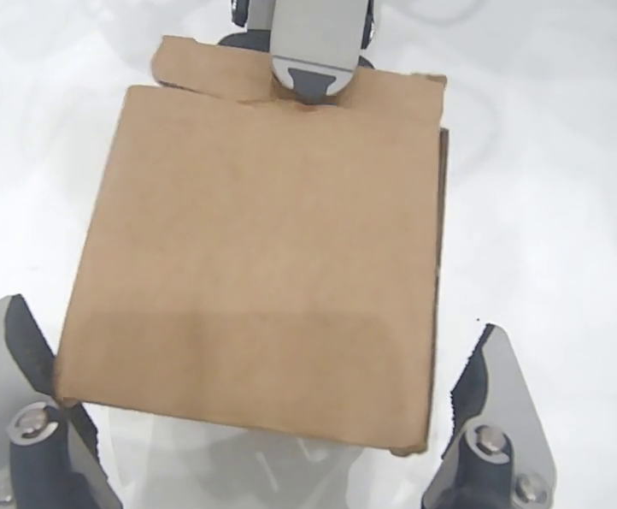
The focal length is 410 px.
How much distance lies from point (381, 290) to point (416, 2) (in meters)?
0.22

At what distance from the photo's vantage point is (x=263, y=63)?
11.3 centimetres

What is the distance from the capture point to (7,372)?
75mm

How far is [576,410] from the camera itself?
165mm

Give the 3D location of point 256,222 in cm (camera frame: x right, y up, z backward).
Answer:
(-1.2, 0.7, -9.5)

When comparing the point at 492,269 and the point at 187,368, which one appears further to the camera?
the point at 492,269

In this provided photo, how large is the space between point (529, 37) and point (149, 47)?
0.21 metres

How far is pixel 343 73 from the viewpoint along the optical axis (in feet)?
0.33

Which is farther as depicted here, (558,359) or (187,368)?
(558,359)

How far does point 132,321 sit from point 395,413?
0.192 ft

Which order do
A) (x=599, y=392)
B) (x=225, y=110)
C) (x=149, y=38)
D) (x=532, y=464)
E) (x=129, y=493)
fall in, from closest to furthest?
(x=532, y=464), (x=225, y=110), (x=129, y=493), (x=599, y=392), (x=149, y=38)

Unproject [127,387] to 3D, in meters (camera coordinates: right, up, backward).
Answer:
(-0.037, -0.027, -0.079)

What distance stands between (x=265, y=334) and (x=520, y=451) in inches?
2.28

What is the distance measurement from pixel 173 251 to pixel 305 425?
4.7 cm

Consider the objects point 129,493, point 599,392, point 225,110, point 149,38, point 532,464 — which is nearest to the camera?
point 532,464

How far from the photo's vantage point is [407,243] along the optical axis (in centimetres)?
9.6

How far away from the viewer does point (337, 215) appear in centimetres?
9.7

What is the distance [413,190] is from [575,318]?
0.421ft

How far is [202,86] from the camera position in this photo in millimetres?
108

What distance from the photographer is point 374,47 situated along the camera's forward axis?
0.23 meters

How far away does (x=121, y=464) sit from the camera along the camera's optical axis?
13.9 centimetres

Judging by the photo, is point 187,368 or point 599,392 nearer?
point 187,368

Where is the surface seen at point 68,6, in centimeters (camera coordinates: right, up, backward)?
(-13.3, 13.9, -22.8)
